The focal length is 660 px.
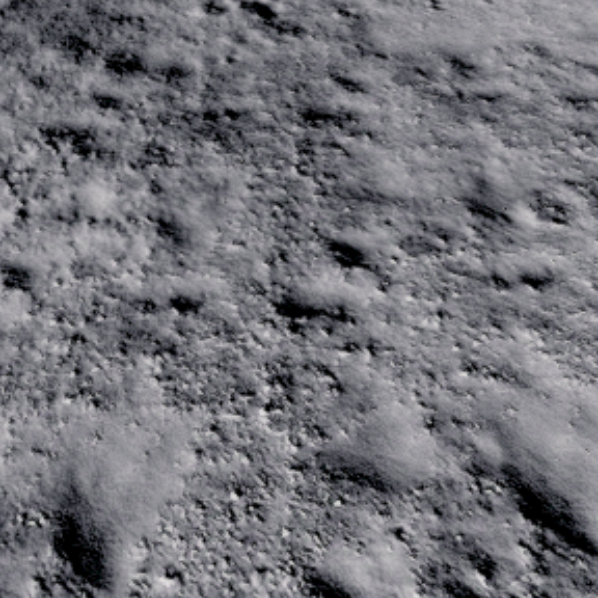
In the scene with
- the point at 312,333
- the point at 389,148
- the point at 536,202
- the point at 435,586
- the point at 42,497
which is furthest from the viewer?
the point at 389,148

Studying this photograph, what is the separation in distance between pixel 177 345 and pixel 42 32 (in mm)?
9323

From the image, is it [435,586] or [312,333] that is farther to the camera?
[312,333]

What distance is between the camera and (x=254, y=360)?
739 cm

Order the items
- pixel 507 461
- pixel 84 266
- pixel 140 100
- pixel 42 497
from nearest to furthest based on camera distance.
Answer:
pixel 507 461
pixel 42 497
pixel 84 266
pixel 140 100

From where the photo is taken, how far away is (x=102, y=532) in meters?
6.37

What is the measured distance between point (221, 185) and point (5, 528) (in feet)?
16.4

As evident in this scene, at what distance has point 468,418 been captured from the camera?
21.0 ft

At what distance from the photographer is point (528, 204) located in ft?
27.3

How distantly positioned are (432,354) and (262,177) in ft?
13.1

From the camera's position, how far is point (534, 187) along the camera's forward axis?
8539mm

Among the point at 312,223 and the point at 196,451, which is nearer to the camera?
the point at 196,451

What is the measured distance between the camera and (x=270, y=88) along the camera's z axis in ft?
37.2

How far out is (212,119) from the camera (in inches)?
429

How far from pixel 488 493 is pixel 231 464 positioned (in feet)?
7.99

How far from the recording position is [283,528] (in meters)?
6.03

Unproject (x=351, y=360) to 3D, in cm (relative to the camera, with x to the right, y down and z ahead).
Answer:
(62, 65, 715)

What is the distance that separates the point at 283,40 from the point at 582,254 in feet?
24.6

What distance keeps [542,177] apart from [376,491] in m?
5.03

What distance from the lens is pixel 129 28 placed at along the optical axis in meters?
13.7

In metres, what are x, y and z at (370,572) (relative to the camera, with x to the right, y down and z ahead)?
(0.64, 2.27, 5.61)

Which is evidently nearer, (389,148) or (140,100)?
(389,148)

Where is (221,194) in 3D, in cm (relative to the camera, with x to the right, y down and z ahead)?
(-99, -147, 952)
